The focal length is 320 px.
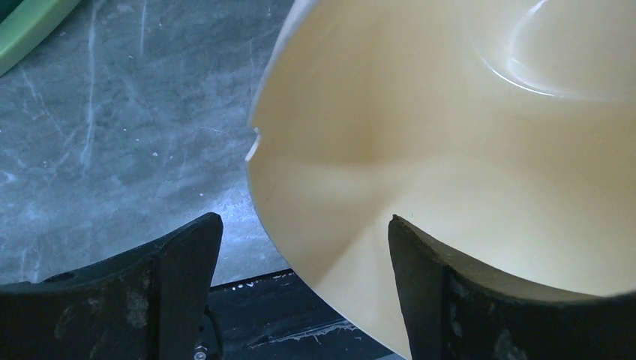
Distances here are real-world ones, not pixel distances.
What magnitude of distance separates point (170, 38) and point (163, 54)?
0.47 inches

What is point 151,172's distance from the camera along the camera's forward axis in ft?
0.790

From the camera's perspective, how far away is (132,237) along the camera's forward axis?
0.249 metres

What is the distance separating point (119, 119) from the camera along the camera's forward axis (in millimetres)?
228

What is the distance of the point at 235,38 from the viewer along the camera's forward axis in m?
0.233

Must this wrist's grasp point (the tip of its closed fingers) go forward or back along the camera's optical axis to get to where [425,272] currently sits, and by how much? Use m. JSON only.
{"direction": "back", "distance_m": 0.052}

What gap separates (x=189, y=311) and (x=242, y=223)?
0.514 ft

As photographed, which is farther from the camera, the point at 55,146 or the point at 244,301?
the point at 244,301

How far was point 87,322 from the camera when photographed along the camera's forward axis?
0.062 metres

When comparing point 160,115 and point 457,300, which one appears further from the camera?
point 160,115

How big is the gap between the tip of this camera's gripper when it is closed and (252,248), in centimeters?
13.9

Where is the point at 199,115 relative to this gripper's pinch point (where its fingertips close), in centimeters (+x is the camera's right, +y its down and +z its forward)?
(-8.1, -6.7, 9.0)

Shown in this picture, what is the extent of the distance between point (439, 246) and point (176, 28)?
22.2 centimetres

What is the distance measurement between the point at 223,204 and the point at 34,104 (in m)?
0.141

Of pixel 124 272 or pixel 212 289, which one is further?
pixel 212 289

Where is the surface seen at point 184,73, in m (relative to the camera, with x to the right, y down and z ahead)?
(-0.095, -0.078, 0.231)

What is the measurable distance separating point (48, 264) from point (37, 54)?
149 millimetres

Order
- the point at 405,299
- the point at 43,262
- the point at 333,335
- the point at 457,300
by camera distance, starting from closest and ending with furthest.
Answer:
the point at 457,300
the point at 405,299
the point at 43,262
the point at 333,335

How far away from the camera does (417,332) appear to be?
0.346 feet

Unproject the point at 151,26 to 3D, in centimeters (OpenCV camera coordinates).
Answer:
(-11.3, -10.6, 21.9)

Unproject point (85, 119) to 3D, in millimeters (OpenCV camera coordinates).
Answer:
(-161, -43, 223)

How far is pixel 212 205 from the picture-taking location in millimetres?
258

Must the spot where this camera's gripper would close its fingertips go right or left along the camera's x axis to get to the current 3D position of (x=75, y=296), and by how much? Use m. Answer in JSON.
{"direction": "left", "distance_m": 0.039}

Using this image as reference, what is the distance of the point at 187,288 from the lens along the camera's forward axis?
110 millimetres

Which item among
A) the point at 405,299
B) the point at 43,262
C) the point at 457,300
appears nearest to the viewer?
the point at 457,300

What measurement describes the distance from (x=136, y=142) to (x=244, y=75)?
0.093 metres

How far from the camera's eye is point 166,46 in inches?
8.82
